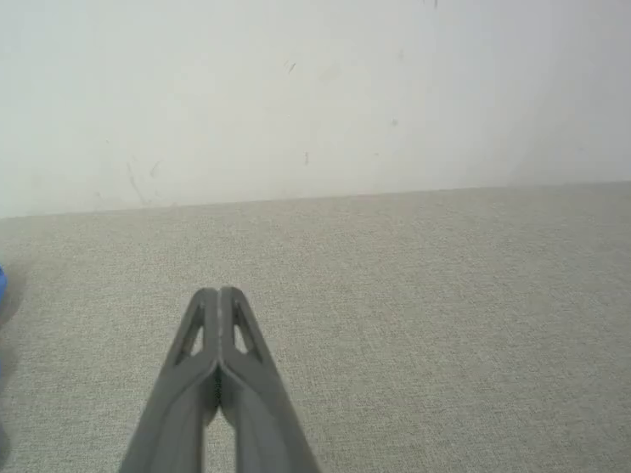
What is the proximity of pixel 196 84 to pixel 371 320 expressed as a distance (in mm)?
403

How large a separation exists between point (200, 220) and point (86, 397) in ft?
0.761

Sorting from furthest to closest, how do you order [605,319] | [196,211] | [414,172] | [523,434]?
[414,172] > [196,211] > [605,319] > [523,434]

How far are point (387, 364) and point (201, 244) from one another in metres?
0.201

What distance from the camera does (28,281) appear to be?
325 millimetres

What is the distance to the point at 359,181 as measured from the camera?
684 mm

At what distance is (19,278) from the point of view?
32.9 centimetres

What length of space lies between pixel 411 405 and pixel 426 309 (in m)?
0.085

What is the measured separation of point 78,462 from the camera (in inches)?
8.09

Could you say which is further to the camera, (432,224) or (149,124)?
(149,124)

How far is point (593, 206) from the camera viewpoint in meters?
0.509

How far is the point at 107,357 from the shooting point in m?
0.261

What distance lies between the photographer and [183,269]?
1.146 ft

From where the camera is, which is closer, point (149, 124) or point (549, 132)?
point (149, 124)

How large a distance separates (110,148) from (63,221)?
173mm

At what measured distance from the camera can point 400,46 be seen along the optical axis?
582 millimetres

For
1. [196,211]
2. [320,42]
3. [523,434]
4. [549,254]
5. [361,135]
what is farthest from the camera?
[361,135]

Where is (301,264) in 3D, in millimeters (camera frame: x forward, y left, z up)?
(365, 14, -25)

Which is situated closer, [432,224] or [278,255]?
[278,255]

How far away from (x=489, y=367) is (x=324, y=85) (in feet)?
1.404

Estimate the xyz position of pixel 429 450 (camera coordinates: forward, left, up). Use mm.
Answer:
(238, -60, -116)

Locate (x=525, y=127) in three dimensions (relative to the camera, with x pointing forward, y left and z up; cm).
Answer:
(69.8, -31.1, 16.4)

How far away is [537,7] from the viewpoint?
59.5 cm
